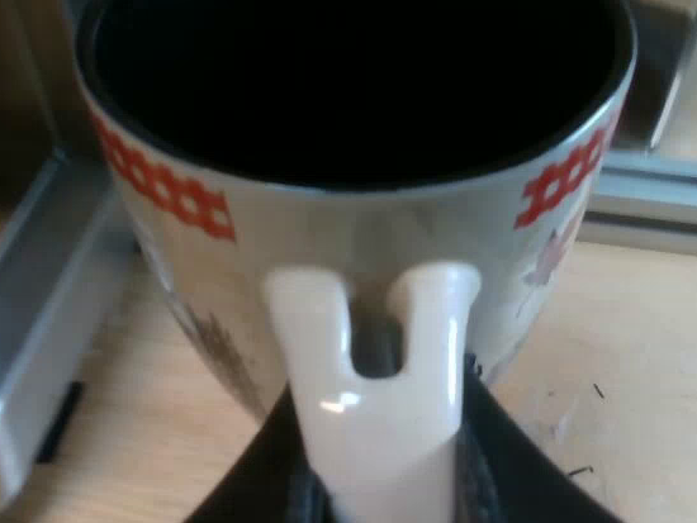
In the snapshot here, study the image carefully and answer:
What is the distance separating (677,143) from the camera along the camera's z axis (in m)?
0.40

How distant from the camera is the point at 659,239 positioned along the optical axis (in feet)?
1.18

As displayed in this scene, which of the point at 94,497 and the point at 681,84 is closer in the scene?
the point at 94,497

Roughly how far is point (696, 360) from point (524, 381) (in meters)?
0.07

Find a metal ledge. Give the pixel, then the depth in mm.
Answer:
(14, 367), 255 mm

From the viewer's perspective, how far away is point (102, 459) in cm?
28.8

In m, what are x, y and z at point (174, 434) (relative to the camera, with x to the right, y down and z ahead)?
(-0.066, 0.066, 0.294)

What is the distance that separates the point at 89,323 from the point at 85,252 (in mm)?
27

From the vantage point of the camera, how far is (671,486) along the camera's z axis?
0.912ft

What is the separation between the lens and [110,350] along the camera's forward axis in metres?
0.32

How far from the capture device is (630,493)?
10.89 inches

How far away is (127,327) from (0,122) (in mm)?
95

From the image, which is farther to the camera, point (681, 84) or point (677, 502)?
point (681, 84)

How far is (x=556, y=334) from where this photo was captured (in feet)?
1.07

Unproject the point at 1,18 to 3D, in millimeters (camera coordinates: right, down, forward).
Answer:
(-117, -82, 267)

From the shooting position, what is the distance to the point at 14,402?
25.2 cm

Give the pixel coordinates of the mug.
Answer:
(370, 220)

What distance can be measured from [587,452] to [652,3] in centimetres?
20.2
